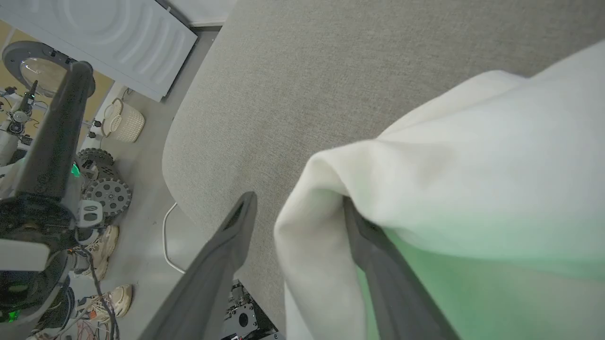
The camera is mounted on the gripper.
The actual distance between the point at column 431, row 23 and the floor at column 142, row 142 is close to fifty-nine inches.
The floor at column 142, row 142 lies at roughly fifty-one inches from the camera.
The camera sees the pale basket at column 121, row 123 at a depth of fifty inches.
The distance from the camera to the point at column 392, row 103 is seven inches.
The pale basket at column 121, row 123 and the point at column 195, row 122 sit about fifty-one inches from each other.
